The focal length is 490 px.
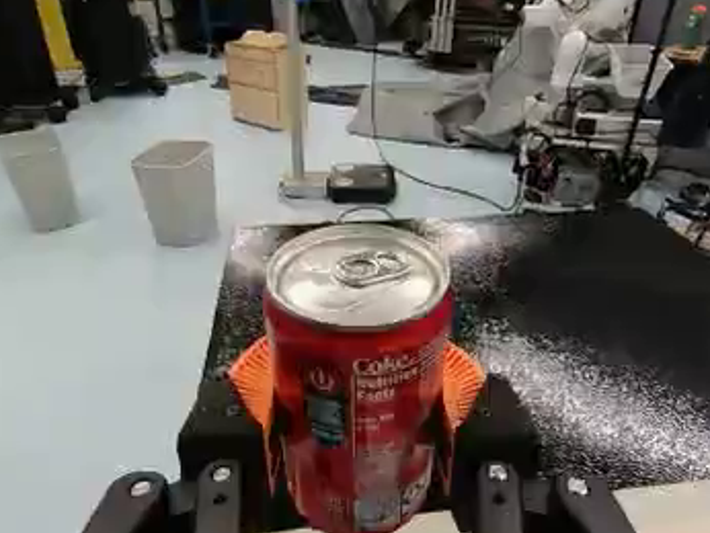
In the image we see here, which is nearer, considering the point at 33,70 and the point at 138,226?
the point at 138,226

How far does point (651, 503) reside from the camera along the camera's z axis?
248 millimetres

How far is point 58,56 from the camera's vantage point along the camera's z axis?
4314 mm

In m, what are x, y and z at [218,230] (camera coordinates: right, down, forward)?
(-0.617, -0.161, 2.240)

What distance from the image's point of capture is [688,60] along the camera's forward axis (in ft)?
7.855

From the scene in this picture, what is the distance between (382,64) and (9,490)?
5623 millimetres

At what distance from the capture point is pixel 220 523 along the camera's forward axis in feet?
0.370

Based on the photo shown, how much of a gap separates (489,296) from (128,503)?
0.344 m

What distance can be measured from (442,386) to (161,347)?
5.056 ft

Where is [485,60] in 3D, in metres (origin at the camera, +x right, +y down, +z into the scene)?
(1.431, -2.258, 5.374)

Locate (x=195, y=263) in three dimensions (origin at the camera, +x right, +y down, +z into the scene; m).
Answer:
(-0.637, -0.011, 1.985)

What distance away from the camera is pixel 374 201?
252.3cm

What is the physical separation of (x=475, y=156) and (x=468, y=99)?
1.090m

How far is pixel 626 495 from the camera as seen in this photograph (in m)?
0.252

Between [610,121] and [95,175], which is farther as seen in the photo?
[95,175]

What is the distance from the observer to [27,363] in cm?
148.1

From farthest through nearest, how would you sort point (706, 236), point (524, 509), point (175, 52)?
1. point (175, 52)
2. point (706, 236)
3. point (524, 509)

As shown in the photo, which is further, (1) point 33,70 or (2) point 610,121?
(1) point 33,70

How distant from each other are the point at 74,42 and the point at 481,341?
5.073 m

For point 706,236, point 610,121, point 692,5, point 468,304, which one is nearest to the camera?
point 468,304

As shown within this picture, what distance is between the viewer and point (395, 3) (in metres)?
7.477

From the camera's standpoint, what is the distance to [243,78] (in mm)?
3491

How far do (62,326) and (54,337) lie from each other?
54 mm
